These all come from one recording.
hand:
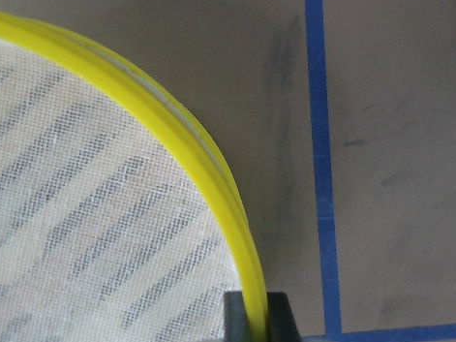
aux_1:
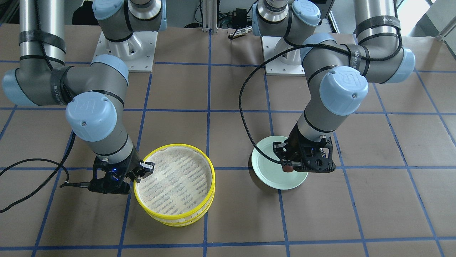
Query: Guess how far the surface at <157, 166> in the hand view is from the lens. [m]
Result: approximately 0.159 m
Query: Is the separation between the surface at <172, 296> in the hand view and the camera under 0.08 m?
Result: no
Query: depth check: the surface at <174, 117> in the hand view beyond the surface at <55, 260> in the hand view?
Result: no
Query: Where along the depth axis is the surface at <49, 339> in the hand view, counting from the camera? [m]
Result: approximately 0.175 m
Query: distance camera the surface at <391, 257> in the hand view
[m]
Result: approximately 0.267 m
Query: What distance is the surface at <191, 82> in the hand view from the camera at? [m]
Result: approximately 0.250 m
